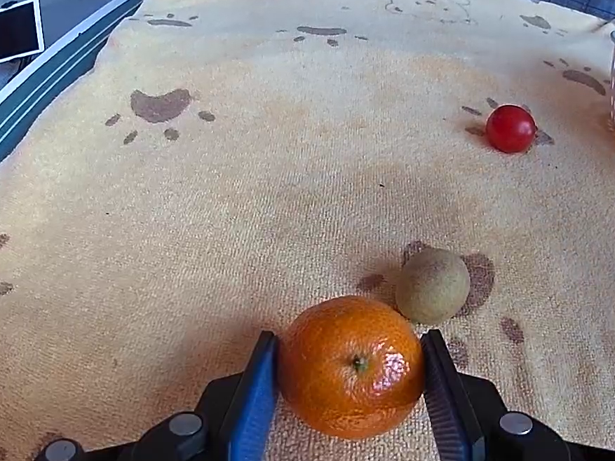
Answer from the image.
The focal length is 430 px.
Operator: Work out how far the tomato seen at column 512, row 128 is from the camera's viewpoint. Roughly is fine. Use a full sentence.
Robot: The tomato seen at column 512, row 128 has a depth from the camera of 0.24 m.
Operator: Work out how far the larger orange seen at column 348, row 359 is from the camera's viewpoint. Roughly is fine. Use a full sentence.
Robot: The larger orange seen at column 348, row 359 has a depth from the camera of 0.10 m.
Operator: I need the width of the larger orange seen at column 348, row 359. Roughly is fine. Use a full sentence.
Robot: The true width of the larger orange seen at column 348, row 359 is 0.04 m.
